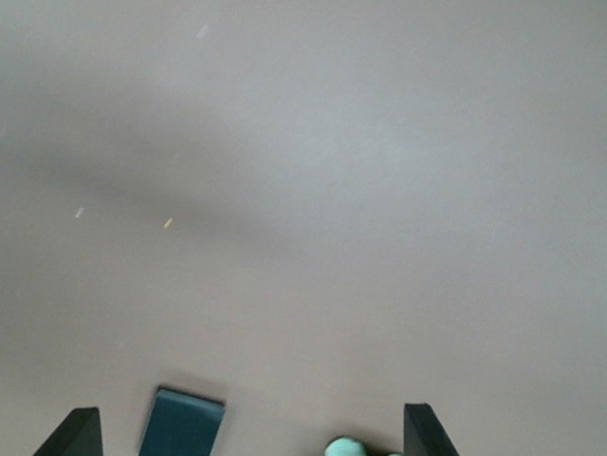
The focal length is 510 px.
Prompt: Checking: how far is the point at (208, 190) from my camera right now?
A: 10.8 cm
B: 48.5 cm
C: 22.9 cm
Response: B

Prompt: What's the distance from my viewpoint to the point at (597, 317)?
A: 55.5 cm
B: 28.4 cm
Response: A

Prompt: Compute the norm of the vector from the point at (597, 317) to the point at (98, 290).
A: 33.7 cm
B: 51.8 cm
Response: B

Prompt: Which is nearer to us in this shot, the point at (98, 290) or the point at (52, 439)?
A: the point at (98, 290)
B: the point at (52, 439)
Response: B

